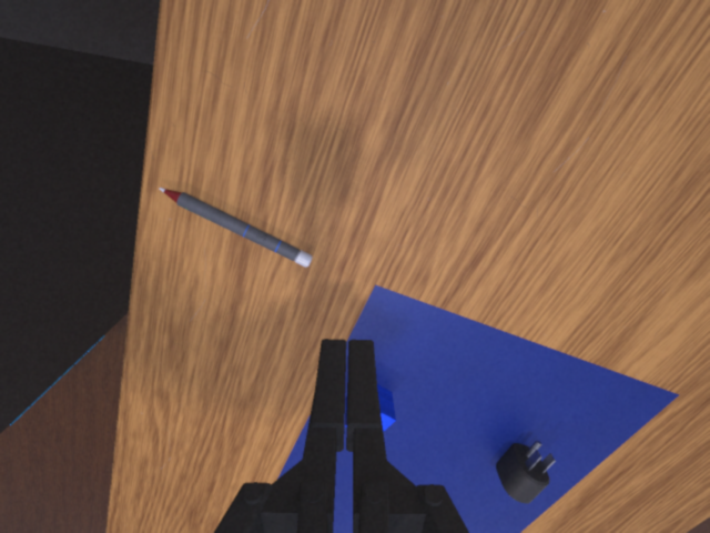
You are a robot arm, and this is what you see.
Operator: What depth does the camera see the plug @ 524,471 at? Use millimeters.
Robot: 266
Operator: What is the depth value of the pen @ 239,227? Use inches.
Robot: 7.6
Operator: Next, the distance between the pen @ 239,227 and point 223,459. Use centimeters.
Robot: 22.7
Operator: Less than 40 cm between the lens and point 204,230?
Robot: Yes
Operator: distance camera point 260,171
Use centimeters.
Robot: 18.8
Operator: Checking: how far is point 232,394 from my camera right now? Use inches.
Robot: 10.4
